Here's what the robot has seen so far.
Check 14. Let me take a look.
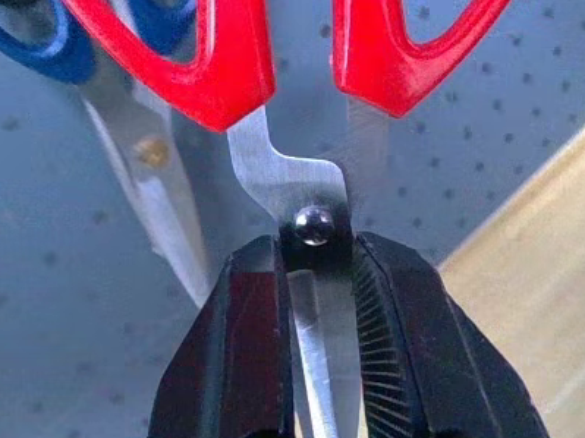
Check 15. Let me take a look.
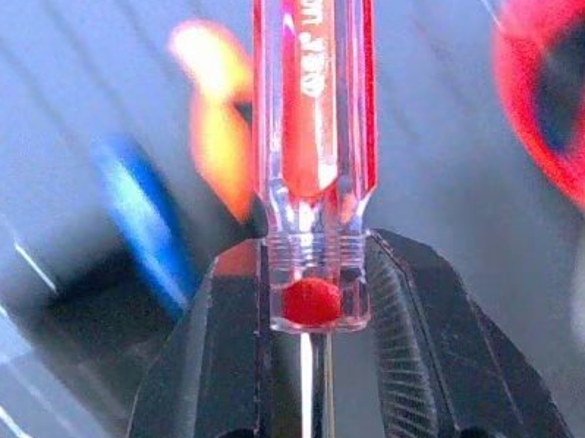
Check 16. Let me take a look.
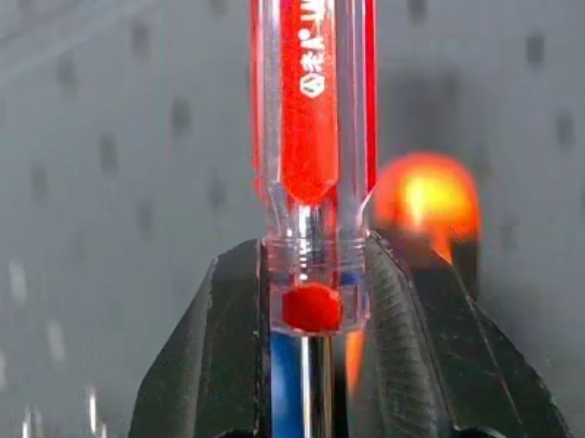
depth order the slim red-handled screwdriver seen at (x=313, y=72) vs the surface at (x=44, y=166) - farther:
The surface at (x=44, y=166)
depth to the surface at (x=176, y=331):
7.6 centimeters
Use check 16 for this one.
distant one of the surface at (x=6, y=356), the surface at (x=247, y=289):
The surface at (x=6, y=356)
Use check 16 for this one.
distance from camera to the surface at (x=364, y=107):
10.1 centimeters
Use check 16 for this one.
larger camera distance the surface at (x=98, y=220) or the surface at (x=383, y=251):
The surface at (x=98, y=220)
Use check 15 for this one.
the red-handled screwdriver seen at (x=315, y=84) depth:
10.0 centimeters
